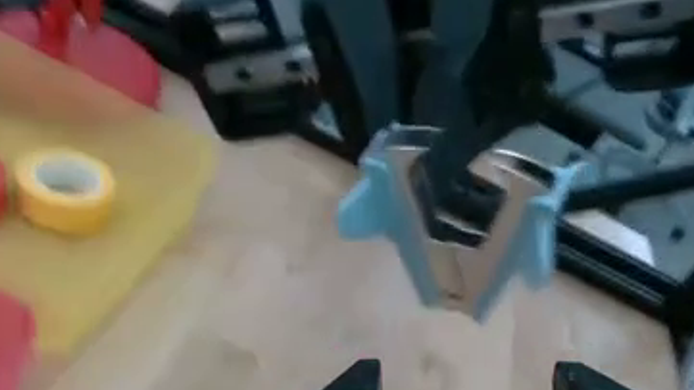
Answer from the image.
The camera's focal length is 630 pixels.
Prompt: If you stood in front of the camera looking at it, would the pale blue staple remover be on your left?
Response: yes

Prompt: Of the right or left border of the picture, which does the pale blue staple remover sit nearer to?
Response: right

